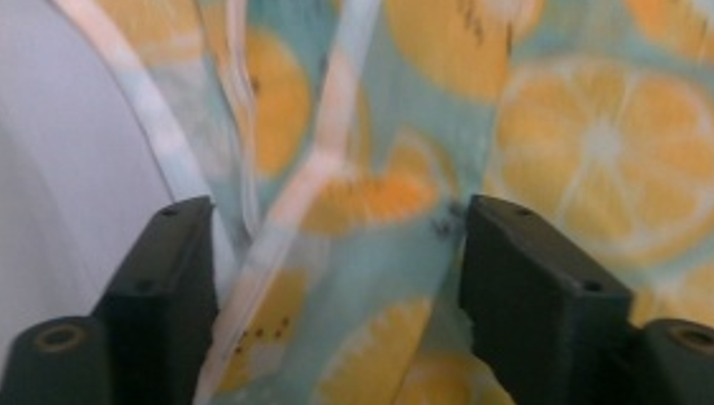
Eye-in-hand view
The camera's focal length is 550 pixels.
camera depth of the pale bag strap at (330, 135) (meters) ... 0.11
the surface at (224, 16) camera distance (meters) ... 0.13
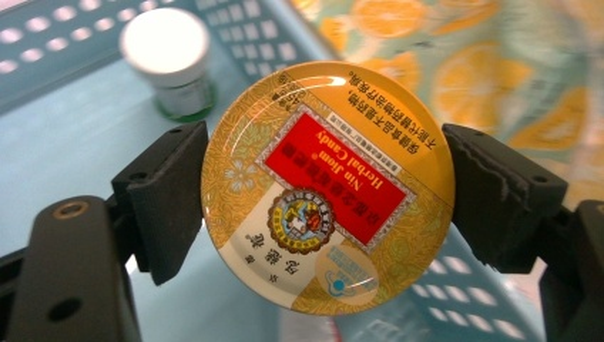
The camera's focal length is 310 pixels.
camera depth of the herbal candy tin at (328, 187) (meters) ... 0.08
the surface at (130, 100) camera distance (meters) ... 0.20
